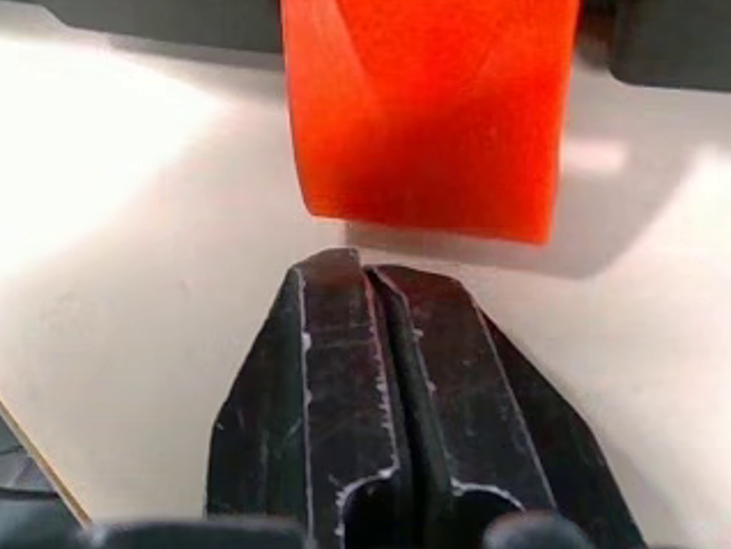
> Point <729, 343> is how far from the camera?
98 millimetres.
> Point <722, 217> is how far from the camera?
102 millimetres.
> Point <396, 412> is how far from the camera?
67 millimetres.
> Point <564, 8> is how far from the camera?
79 millimetres.
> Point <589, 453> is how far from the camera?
72 millimetres.
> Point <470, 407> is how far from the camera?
69 millimetres.
